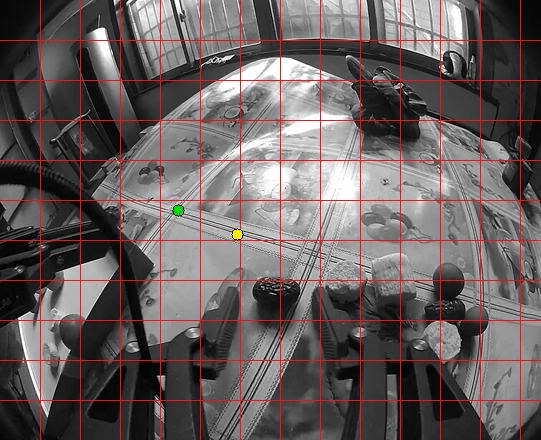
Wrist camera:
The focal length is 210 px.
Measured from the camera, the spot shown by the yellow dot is 0.168 meters away.
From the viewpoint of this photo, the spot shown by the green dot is 0.201 meters away.
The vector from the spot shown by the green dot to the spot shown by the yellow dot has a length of 0.082 meters.
